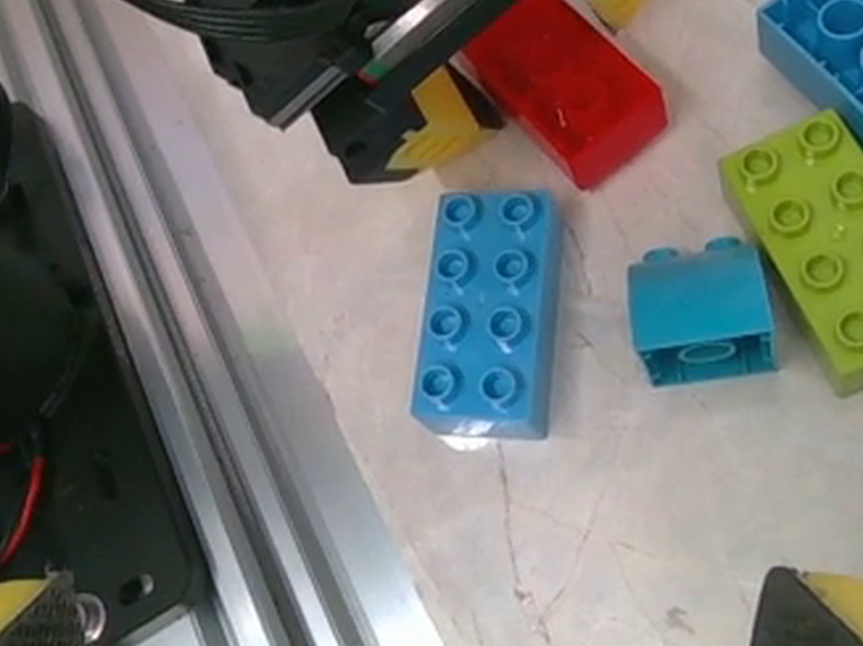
estimated width of the small blue lego at (705, 320) (millimetres) = 32
camera range to the blue eight-stud lego at (486, 315) (millimetres) = 269
the small blue lego at (705, 320) → the blue eight-stud lego at (486, 315) length (millimetres) = 57
depth to the lime green lego at (843, 254) (millimetres) = 244
